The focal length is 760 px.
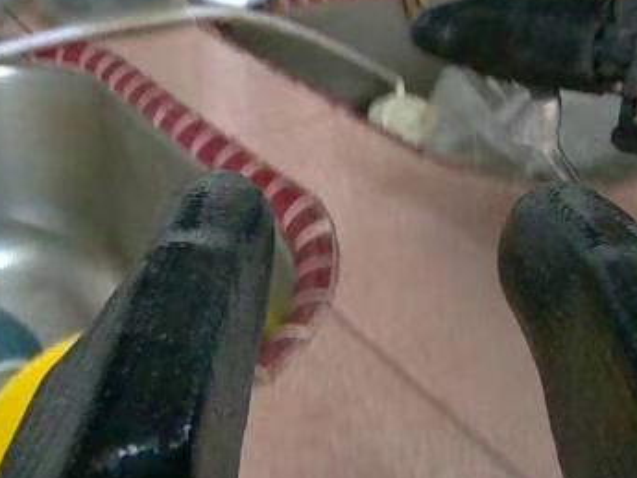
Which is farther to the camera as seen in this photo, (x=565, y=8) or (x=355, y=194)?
(x=355, y=194)

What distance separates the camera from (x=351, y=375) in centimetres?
22.5

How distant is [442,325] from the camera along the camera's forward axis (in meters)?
0.244

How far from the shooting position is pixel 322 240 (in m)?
0.286

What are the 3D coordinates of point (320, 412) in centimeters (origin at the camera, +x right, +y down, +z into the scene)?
(0.1, 4.8, 21.3)

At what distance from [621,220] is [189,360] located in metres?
0.054

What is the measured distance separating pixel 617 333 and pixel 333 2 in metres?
0.551

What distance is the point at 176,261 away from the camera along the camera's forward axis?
3.02 inches

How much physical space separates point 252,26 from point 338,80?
0.376ft

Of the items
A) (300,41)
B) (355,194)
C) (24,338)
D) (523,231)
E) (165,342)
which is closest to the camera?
(165,342)

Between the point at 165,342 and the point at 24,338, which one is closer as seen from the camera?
the point at 165,342

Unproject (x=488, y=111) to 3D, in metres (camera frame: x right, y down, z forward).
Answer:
(0.137, -0.103, 0.592)

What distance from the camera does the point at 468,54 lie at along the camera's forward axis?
243mm

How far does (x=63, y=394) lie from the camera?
0.065 metres

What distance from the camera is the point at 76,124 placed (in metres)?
0.448

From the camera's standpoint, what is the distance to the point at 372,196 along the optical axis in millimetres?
310

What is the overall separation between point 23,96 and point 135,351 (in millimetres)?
428

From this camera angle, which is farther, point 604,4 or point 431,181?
point 431,181

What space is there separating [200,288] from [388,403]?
0.503 feet

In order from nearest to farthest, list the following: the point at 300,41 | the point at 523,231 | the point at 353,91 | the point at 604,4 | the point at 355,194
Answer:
the point at 523,231 < the point at 604,4 < the point at 355,194 < the point at 300,41 < the point at 353,91

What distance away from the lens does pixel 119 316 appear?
7.0 centimetres

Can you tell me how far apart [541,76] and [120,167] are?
0.890 feet

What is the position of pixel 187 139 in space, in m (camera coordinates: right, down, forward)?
(-0.064, -0.049, 0.363)
